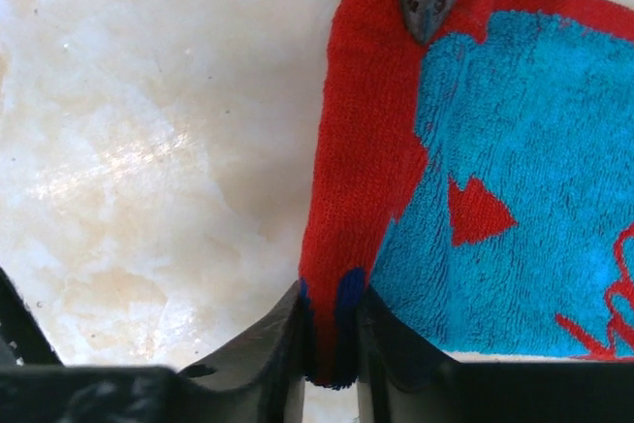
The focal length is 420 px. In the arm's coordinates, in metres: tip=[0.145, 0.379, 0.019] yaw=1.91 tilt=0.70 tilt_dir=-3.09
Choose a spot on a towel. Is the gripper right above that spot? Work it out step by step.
Towel: at (533, 203)
Spot straight below the gripper: (329, 283)
Gap right in the picture ≈ 0.073 m
Gap up in the picture ≈ 0.029 m
Picture right, in the arm's axes = (cos(yaw), sin(yaw)) = (cos(1.91), sin(1.91)) = (-0.333, 0.943)
Picture up, in the arm's axes = (-sin(yaw), cos(yaw)) = (-0.943, -0.333)
Move = gap right × picture right + gap up × picture up = 0.073 × (-0.333, 0.943) + 0.029 × (-0.943, -0.333) = (-0.052, 0.059) m
Goal = tip + move = (0.145, 0.379) + (-0.052, 0.059) = (0.093, 0.438) m
Length of the move = √((-0.052)² + 0.059²) = 0.079 m
Lined up (within 0.02 m)? 0.079 ≥ 0.02, so no
